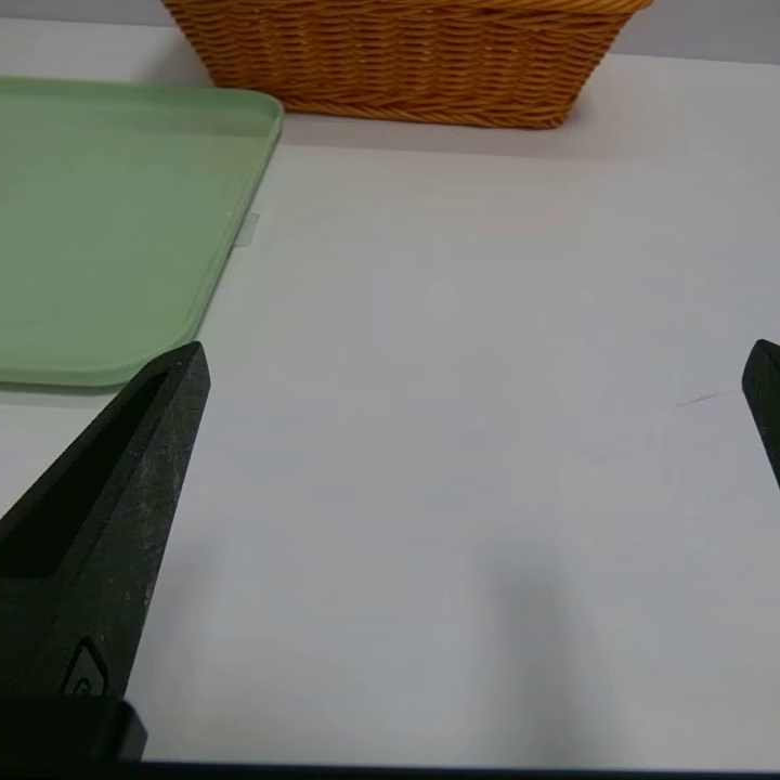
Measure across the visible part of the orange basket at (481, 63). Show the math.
Physical size ≈ 23.7 cm
Edges: (204, 63), (597, 63)
Size in pixels = 597 - 204 = 393 px
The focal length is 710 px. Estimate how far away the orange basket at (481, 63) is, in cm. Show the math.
Distance from the camera = focal length × physical size / size in pixels = 710 × 23.7 / 393 = 42.8 cm
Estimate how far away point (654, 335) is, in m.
0.301
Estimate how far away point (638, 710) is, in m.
0.185
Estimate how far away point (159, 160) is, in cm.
39.2
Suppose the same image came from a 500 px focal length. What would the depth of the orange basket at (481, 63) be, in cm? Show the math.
Distance from the camera = focal length × physical size / size in pixels = 500 × 23.7 / 393 = 30.2 cm
